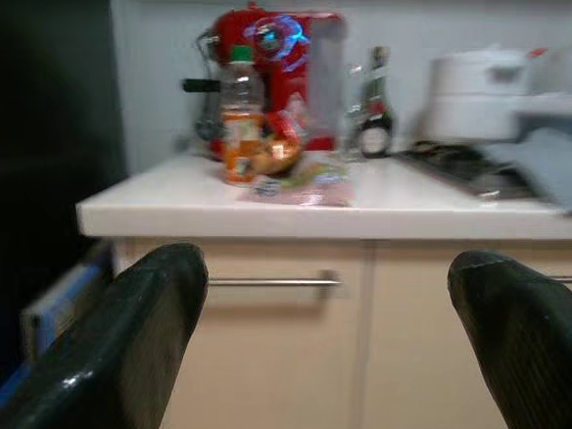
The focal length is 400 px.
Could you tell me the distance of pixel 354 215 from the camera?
0.478 meters

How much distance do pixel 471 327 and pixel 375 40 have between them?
91.6 centimetres

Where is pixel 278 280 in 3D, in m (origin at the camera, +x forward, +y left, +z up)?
(0.496, 0.009, -0.082)

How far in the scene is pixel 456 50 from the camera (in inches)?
35.38

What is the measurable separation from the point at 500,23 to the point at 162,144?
823mm

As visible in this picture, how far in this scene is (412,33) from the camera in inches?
34.88

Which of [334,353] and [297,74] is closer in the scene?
[334,353]

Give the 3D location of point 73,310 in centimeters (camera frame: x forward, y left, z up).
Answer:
(43.3, 22.7, -10.4)

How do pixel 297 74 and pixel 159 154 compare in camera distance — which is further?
pixel 159 154

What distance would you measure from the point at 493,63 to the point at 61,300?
2.615 ft

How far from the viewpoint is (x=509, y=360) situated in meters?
0.073

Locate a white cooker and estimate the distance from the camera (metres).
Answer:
(473, 94), 0.760 metres

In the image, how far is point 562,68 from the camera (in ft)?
2.645

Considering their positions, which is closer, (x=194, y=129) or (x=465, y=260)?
(x=465, y=260)

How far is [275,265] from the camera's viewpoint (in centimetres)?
49.9

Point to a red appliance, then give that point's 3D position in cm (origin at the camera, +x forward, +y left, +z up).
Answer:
[288,73], at (73.6, -0.5, 25.8)

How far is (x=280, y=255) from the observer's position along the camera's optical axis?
495 mm

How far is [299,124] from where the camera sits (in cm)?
60.4

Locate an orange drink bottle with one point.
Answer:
(243, 114)

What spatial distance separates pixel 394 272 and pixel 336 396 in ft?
0.662
